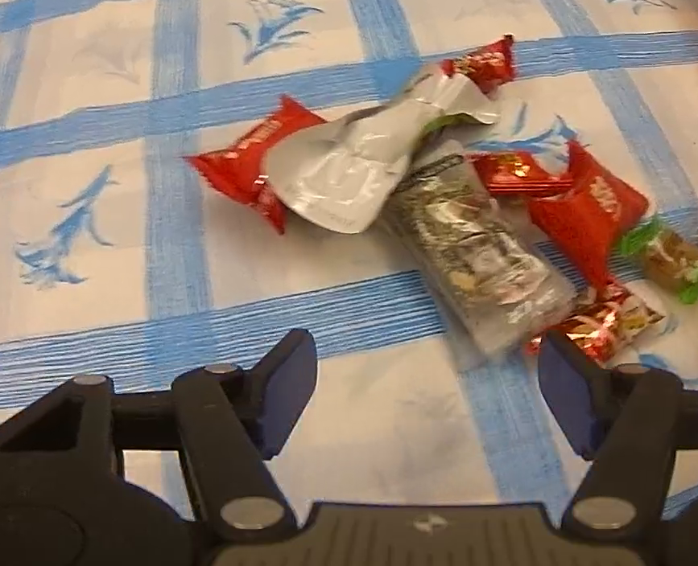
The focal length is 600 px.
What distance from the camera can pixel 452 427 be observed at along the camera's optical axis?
0.210m

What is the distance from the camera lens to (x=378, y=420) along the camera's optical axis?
21.2 centimetres

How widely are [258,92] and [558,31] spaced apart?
169mm

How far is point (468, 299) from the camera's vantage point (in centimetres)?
21.0

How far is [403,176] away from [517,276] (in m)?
0.059

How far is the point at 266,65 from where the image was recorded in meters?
0.290

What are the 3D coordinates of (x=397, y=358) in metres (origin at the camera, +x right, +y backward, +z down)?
(0.017, -0.222, 0.028)

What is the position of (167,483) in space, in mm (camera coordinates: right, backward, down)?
(-66, -202, 73)

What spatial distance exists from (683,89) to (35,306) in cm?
34.2

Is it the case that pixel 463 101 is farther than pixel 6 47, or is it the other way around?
pixel 6 47

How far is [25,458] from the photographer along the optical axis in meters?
0.071

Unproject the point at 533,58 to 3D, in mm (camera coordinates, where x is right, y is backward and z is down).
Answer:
(96, -289, -118)

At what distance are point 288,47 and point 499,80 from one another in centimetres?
11.1

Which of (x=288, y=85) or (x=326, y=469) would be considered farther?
(x=288, y=85)

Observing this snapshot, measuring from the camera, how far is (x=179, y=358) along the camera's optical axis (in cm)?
22.4

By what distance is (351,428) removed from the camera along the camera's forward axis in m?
0.211

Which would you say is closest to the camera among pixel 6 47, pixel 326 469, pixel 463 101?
pixel 326 469

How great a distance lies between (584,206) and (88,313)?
20.2 centimetres

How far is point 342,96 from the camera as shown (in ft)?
0.916

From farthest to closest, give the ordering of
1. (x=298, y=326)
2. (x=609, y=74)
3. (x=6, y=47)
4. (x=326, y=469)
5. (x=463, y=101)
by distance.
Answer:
(x=6, y=47) > (x=609, y=74) > (x=463, y=101) > (x=298, y=326) > (x=326, y=469)

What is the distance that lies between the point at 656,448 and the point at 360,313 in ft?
0.536

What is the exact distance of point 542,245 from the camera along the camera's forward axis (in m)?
0.236

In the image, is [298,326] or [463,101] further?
[463,101]
